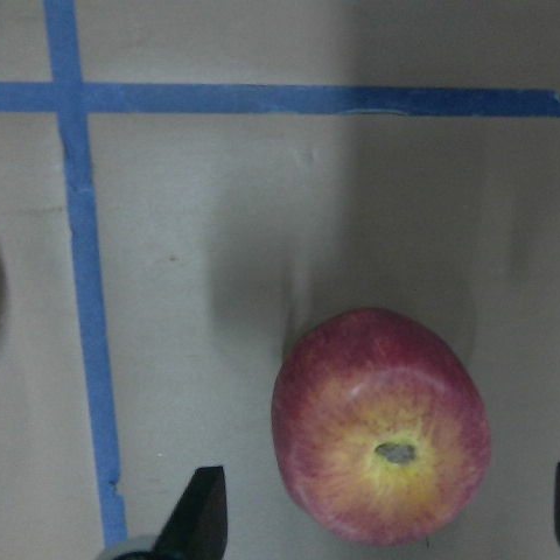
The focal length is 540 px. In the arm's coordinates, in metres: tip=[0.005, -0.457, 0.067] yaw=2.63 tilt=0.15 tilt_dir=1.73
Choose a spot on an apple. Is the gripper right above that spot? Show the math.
Apple: at (379, 426)
Where the gripper would land: (383, 463)
Offset right in the picture ≈ -0.001 m
Offset up in the picture ≈ 0.012 m
Picture right, in the arm's axes = (cos(yaw), sin(yaw)) = (cos(2.63), sin(2.63)) = (-0.872, 0.490)
Picture up, in the arm's axes = (-sin(yaw), cos(yaw)) = (-0.490, -0.872)
Move = offset right × picture right + offset up × picture up = -0.001 × (-0.872, 0.490) + 0.012 × (-0.490, -0.872) = (-0.005, -0.011) m
New position = tip + move = (0.005, -0.457) + (-0.005, -0.011) = (0.000, -0.468) m
Distance to move = √((-0.005)² + (-0.011)²) = 0.012 m
Lined up (within 0.02 m)? 0.012 < 0.02, so yes
